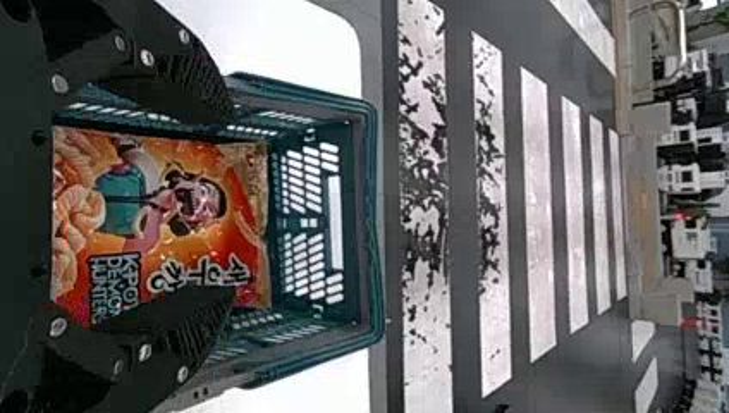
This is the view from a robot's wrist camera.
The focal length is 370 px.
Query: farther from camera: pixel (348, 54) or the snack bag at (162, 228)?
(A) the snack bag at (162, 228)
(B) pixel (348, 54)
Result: B
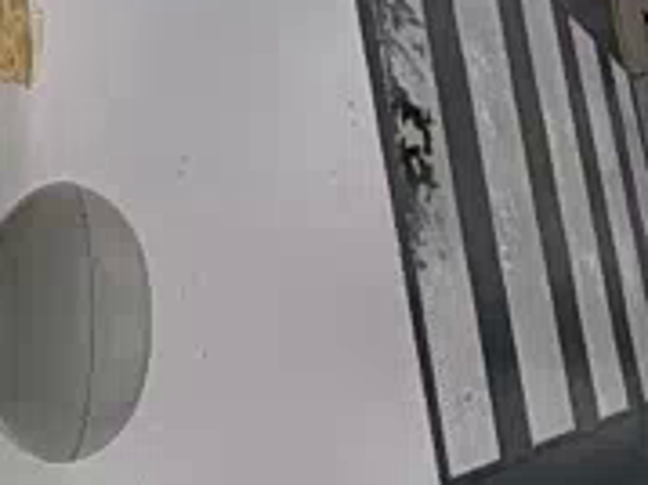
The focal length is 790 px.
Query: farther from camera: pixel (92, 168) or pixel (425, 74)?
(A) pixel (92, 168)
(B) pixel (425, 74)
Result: B
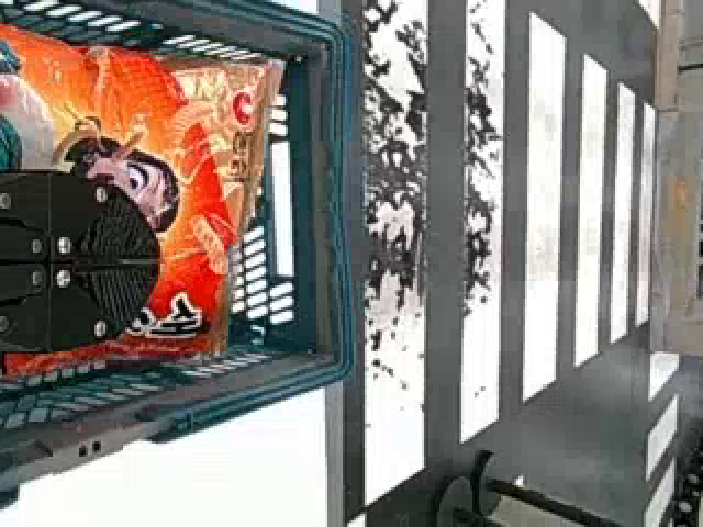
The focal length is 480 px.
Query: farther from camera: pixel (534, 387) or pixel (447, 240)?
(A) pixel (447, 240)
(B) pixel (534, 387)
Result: B
